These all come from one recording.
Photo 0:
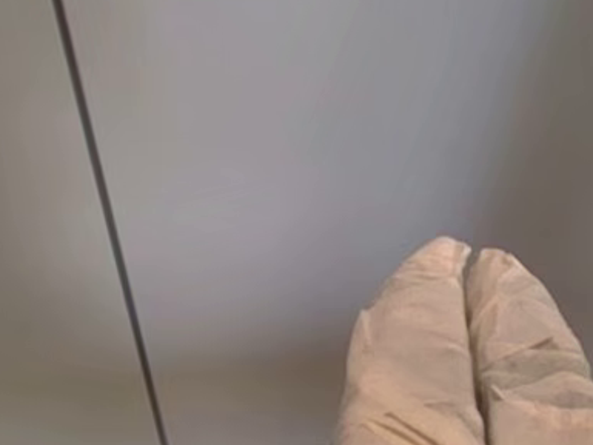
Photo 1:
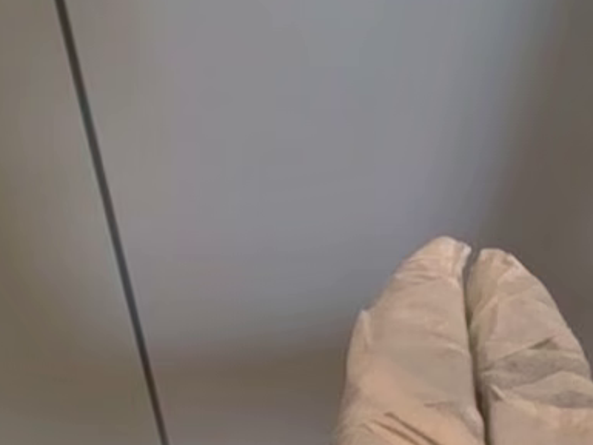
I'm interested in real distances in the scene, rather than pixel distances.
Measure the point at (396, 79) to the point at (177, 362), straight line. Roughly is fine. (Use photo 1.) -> 8in.
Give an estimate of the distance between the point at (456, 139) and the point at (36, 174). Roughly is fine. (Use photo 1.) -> 8in.
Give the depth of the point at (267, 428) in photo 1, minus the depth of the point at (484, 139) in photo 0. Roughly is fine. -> 4in.
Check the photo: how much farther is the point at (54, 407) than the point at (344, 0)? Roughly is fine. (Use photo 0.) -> 5in.
